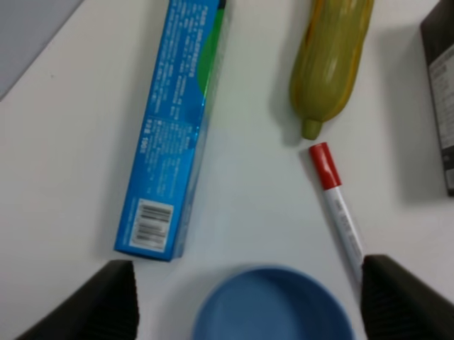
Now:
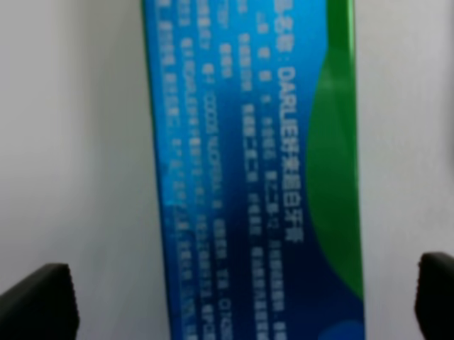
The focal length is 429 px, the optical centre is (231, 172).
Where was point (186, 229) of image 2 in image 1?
[162, 64]
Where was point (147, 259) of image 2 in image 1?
[141, 109]
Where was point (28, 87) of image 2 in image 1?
[118, 33]
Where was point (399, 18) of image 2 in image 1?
[260, 46]
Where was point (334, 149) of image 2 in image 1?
[209, 53]
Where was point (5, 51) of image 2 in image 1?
[114, 18]
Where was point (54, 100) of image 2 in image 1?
[127, 40]
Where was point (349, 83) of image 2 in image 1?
[217, 37]
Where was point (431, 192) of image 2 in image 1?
[257, 111]
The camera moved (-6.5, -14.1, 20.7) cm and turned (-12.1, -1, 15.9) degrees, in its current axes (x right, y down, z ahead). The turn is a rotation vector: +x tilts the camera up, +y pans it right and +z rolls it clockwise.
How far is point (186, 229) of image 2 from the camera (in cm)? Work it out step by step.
In image 1: (162, 64)
Lens distortion: small
Corrected for the turn = (162, 64) rotated by (12.1, 1, -15.9) degrees = (123, -13)
Disparity in y = -13 - 229 = -242 px
Pixels from centre = -13 - 172 = -185 px
Depth = (focal length * move down - pixels from centre * move ahead) / disparity = (429 * (-14.1) - (-185) * 20.7) / (-242) = (-6048.9 - (-3829.5)) / (-242) = -2219.4 / (-242) = 9.2 cm
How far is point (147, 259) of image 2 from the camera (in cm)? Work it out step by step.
In image 1: (141, 109)
Lens distortion: small
Corrected for the turn = (141, 109) rotated by (12.1, 1, -15.9) degrees = (117, 42)
Disparity in y = 42 - 259 = -217 px
Pixels from centre = 42 - 172 = -130 px
Depth = (focal length * move down - pixels from centre * move ahead) / disparity = (429 * (-14.1) - (-130) * 20.7) / (-217) = (-6048.9 - (-2691)) / (-217) = -3357.9 / (-217) = 15.5 cm
